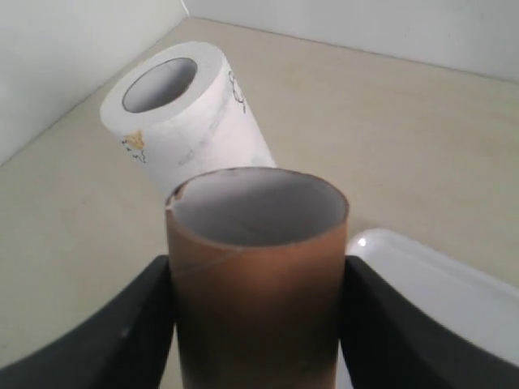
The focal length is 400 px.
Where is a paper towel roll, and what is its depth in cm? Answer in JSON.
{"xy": [179, 113], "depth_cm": 21.2}
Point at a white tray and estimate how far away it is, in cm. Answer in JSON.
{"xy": [476, 305], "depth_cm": 33.2}
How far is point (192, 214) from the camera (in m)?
0.110
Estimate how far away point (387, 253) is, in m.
0.389
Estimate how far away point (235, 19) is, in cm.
81.5
